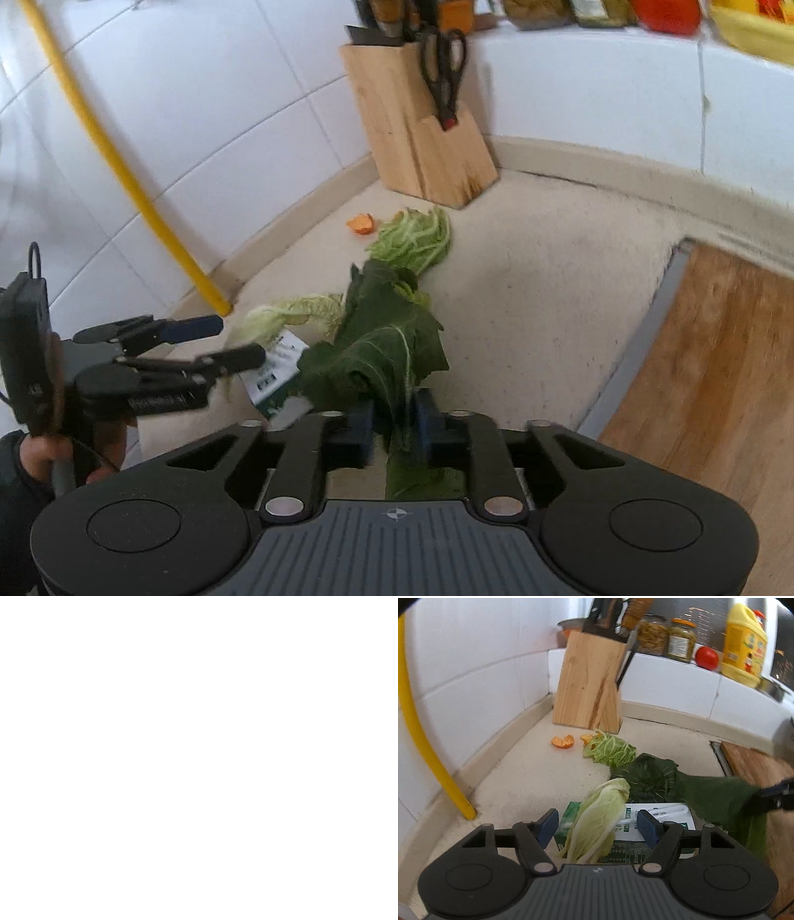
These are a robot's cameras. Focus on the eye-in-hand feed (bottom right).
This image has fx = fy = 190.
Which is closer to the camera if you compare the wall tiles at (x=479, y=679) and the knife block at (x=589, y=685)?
The wall tiles
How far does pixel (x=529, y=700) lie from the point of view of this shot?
0.383 meters
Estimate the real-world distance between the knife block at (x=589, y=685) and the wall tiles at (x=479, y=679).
0.199 meters
